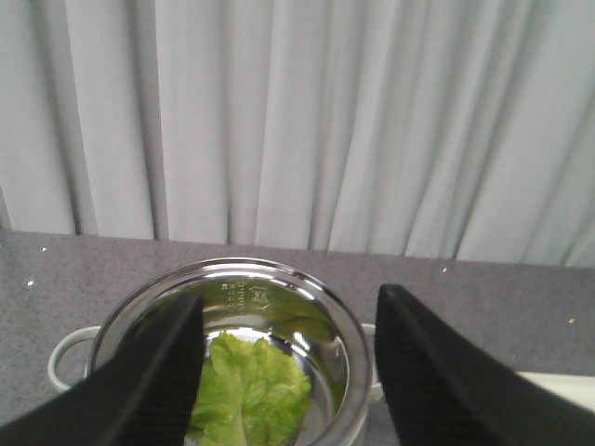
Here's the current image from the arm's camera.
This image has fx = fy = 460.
(1) what is distance of the surface at (308, 152) to the camera
Solution: Looking through the camera, the surface at (308, 152) is about 68.7 cm away.
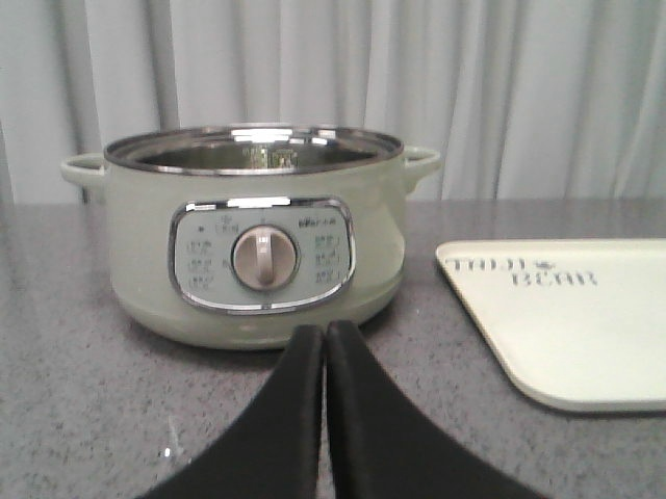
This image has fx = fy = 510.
(2) what is distance of the surface at (555, 366) to the camera
Solution: Looking through the camera, the surface at (555, 366) is about 35.2 cm away.
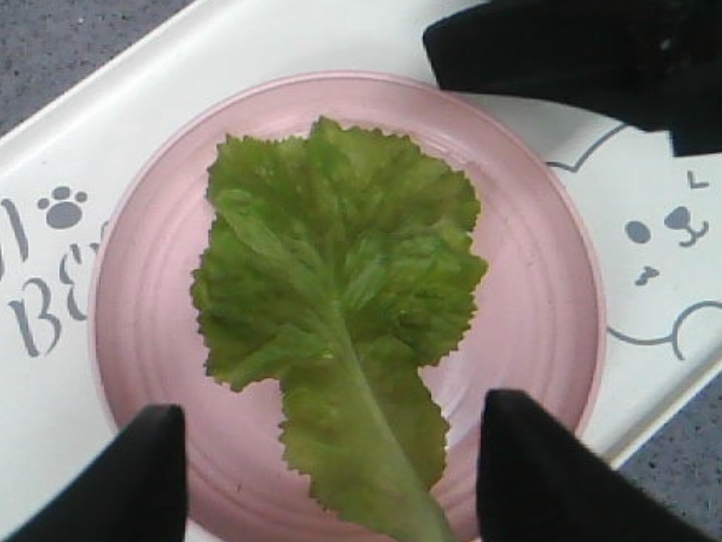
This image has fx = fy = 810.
(3) what is distance of the surface at (589, 394) to the camera
Solution: Looking through the camera, the surface at (589, 394) is about 32.0 cm away.
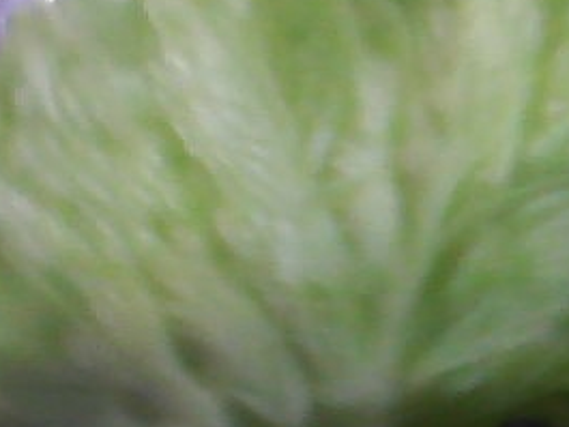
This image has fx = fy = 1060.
(4) what is distance of the surface at (449, 35) to the camera
Solution: Looking through the camera, the surface at (449, 35) is about 10.7 cm away.
